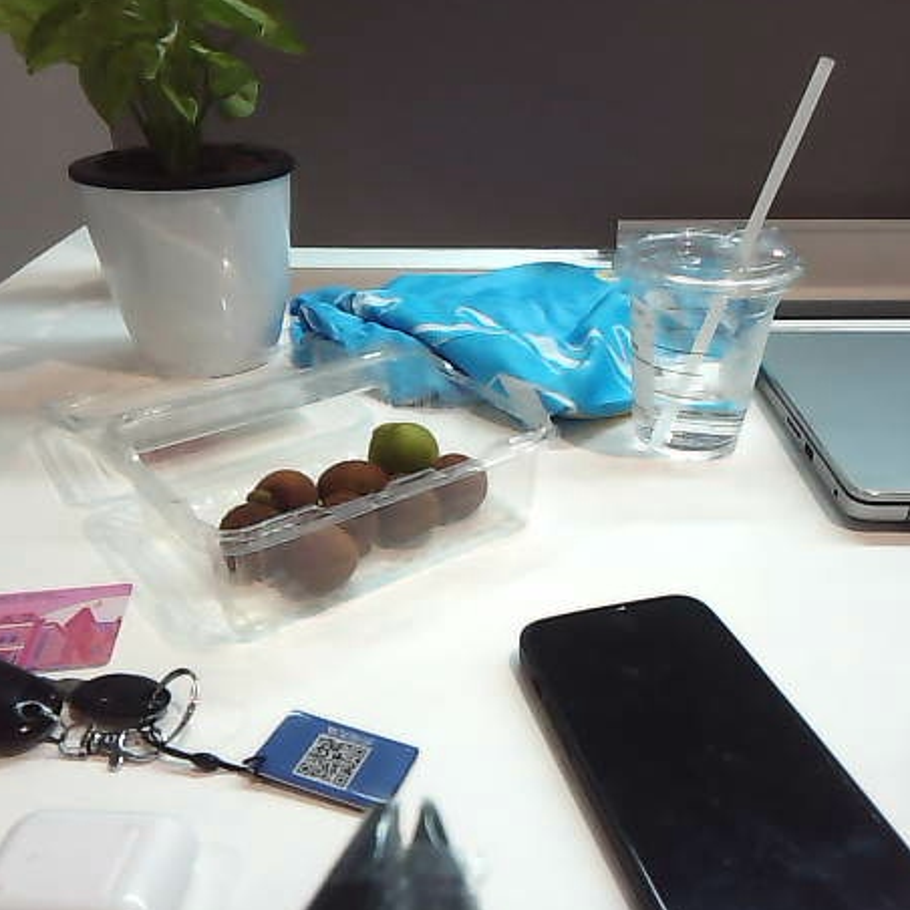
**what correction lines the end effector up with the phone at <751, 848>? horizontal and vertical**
right by 8.4 centimeters and down by 14.9 centimeters

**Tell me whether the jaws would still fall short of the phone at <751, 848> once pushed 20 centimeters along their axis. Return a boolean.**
false

